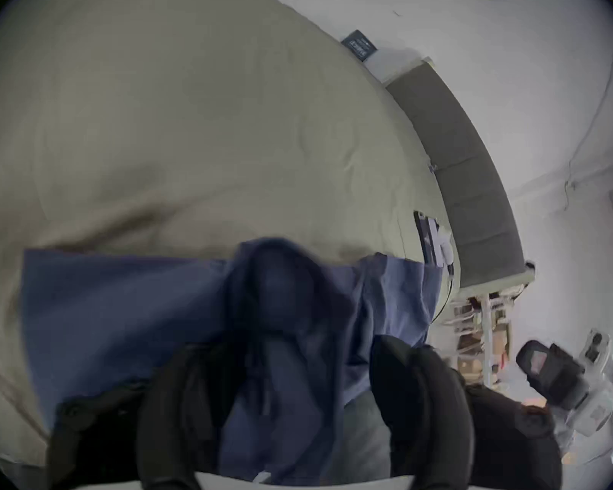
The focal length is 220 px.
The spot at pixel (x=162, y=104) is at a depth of 12 centimeters.
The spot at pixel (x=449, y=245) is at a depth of 65 centimeters.
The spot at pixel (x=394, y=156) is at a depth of 50 centimeters.
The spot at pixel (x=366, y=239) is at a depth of 29 centimeters.
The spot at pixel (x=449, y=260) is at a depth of 64 centimeters.
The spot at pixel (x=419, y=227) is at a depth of 50 centimeters.
